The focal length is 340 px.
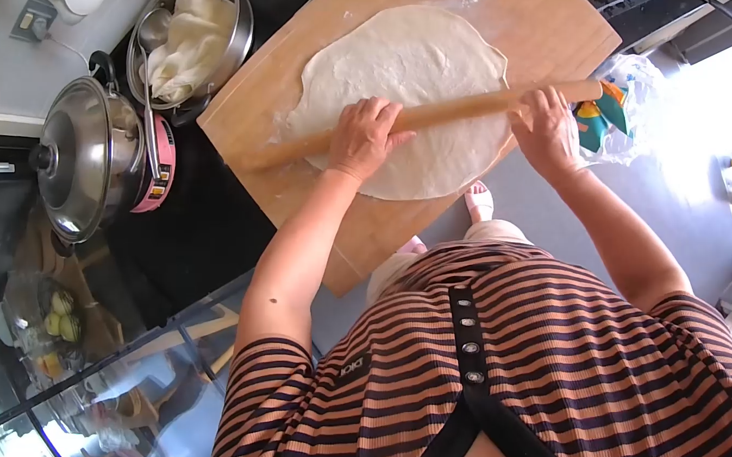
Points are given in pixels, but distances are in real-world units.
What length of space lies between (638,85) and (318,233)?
0.653 meters

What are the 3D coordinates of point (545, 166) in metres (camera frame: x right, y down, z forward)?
(0.210, -0.070, 0.348)

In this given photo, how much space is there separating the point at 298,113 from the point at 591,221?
430 mm

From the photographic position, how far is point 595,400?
14.4 centimetres

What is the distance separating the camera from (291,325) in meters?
0.313

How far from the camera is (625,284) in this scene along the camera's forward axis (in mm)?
294

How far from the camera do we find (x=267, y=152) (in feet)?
1.545

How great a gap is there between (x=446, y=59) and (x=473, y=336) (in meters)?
0.386

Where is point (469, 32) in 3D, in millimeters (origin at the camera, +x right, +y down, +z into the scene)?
(153, -291, 423)

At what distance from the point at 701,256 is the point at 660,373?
4.926 ft

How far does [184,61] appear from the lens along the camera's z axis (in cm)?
45.9

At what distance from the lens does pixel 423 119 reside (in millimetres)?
419

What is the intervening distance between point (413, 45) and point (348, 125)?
165 mm

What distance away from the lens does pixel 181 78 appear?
1.501ft

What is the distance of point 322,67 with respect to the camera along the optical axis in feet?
1.526

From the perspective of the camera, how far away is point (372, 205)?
19.31 inches

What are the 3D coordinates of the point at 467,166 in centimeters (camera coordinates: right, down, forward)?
(14.4, -8.7, 45.4)

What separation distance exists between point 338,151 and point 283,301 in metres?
0.204
